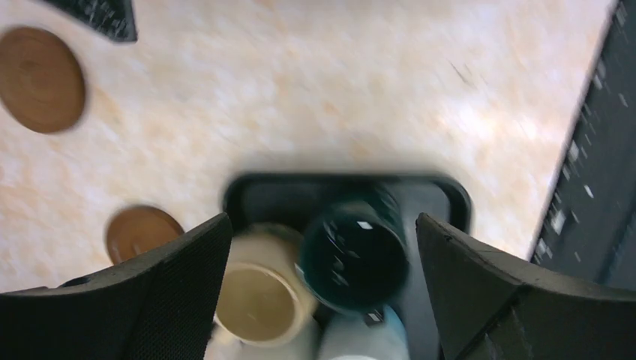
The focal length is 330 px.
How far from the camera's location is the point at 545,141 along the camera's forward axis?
27.7cm

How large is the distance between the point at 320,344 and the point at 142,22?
379 mm

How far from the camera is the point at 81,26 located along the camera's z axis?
0.323 metres

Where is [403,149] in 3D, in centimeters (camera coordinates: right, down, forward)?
(7.5, -2.8, 30.1)

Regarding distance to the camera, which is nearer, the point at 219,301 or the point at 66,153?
the point at 219,301

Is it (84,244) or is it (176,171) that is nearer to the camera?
(176,171)

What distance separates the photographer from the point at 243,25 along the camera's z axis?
294 mm

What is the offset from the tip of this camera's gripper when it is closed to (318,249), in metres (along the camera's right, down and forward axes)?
(-0.004, 0.036, 0.111)

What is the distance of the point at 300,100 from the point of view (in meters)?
0.305

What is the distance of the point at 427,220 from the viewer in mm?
134

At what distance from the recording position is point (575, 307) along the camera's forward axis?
2.14 inches

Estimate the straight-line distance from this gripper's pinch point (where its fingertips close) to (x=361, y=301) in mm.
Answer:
144

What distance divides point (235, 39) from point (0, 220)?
0.410 m

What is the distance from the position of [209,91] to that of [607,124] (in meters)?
0.353

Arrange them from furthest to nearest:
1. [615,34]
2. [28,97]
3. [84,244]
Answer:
[84,244], [28,97], [615,34]

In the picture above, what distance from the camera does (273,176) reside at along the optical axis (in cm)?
33.1

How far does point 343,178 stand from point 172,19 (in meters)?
0.223

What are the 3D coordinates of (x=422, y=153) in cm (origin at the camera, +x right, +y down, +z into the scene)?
(9.2, -2.5, 29.9)

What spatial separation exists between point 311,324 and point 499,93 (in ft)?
0.983

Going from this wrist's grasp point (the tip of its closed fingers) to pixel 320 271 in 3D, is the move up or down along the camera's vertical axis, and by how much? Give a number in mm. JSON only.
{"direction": "down", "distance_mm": 56}

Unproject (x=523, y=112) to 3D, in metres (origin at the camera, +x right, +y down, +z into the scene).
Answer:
(0.170, -0.057, 0.274)

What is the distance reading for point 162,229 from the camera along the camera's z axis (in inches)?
14.60

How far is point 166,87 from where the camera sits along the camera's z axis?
0.326 metres

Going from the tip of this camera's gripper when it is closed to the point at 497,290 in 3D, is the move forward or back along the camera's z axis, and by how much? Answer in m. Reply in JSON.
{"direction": "back", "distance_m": 0.070}

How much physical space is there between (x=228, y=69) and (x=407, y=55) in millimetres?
166

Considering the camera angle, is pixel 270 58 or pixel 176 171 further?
pixel 176 171

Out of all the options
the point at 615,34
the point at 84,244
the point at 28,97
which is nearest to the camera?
the point at 615,34
